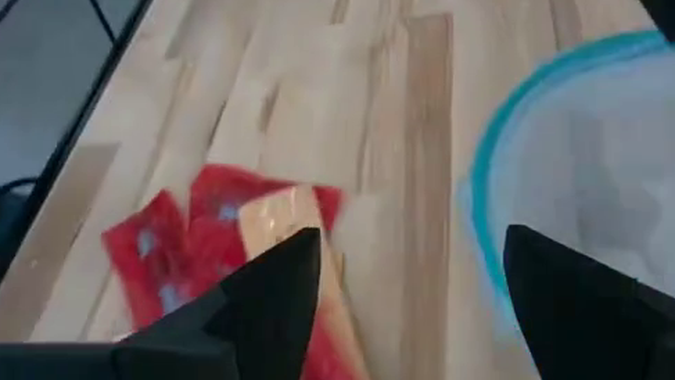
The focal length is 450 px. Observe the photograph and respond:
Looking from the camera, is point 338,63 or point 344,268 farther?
point 338,63

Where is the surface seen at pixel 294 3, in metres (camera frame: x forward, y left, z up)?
(0.405, 0.039, 0.169)

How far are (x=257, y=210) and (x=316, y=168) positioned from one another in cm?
5.0

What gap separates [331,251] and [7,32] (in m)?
2.573

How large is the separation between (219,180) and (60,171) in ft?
0.536

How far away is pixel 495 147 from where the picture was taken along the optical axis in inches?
10.56

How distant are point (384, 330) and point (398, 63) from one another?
19.3cm

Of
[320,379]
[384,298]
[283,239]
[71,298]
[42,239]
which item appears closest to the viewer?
[320,379]

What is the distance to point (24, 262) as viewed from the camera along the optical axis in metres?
0.346

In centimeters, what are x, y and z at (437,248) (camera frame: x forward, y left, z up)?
(25.0, -5.6, -3.3)

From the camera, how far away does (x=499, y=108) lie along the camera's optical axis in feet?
0.923

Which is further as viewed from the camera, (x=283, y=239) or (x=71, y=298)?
(x=71, y=298)

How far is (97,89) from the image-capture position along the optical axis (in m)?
0.433

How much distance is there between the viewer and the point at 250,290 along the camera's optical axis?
0.074 m

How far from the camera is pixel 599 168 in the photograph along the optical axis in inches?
9.52

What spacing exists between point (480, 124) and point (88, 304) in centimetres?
28.0

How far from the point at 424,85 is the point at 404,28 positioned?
0.208 feet

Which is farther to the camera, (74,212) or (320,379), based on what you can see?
(74,212)

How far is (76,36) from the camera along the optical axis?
1973 millimetres

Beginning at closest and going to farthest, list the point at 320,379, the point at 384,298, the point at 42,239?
the point at 320,379 < the point at 384,298 < the point at 42,239

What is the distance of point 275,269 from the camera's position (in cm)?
8.2

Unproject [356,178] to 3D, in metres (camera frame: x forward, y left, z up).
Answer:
(0.291, -0.013, 0.008)

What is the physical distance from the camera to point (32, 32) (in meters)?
2.114
